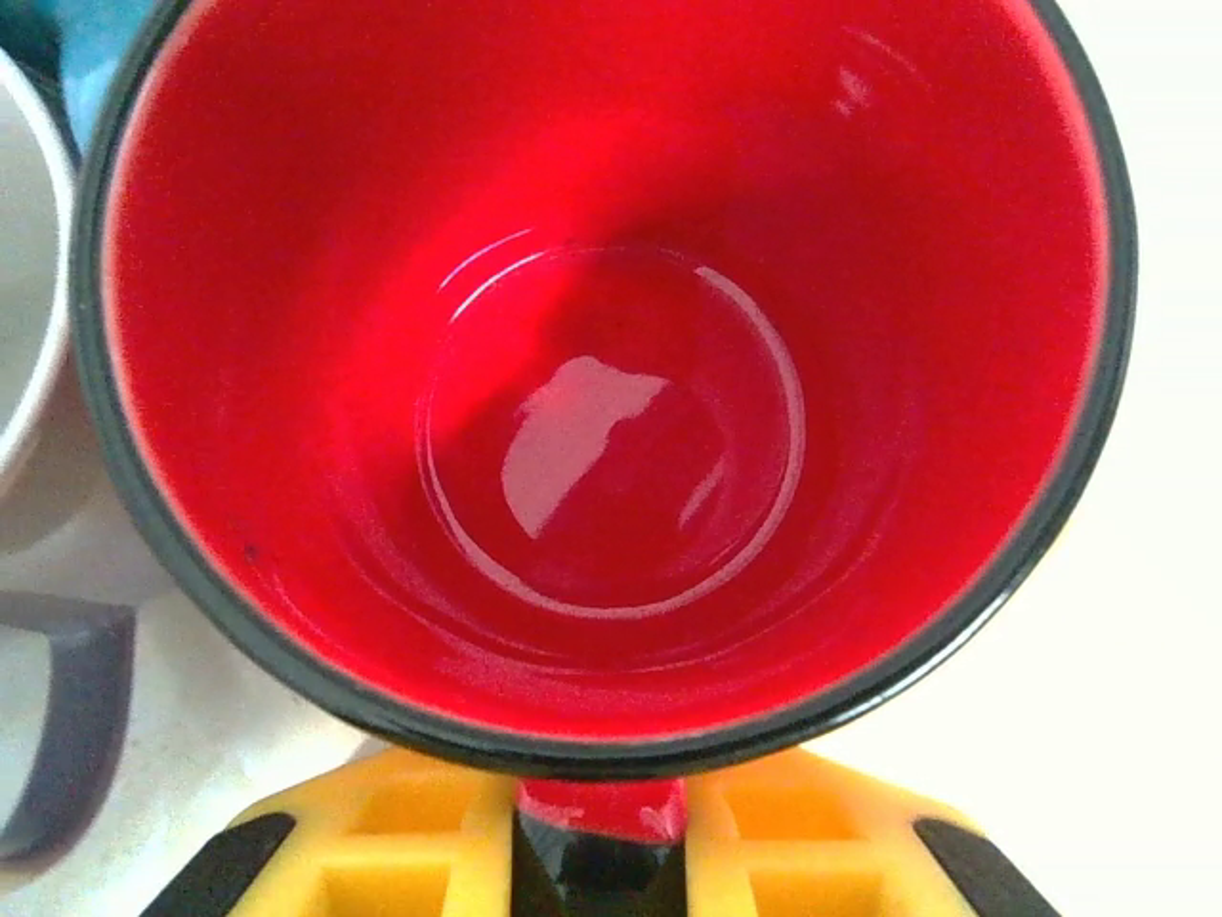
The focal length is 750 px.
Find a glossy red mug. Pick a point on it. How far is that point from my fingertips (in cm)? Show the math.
Where the fingertips would meet: pixel (604, 739), depth ≈ 9.4 cm
Glossy red mug: pixel (596, 383), depth ≈ 14.0 cm
Forward = object depth - fingertip depth = 14.0 - 9.4 = 4.6 cm
Right of the fingertips ≈ -0.1 cm
Down from the fingertips ≈ -4.9 cm
Straight-line distance = √(forward² + right² + down²) = √(4.6² + (-0.1)² + (-4.9)²) = 6.7 cm
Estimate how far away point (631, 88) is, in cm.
10.2
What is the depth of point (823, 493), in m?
0.117
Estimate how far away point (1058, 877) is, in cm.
16.2
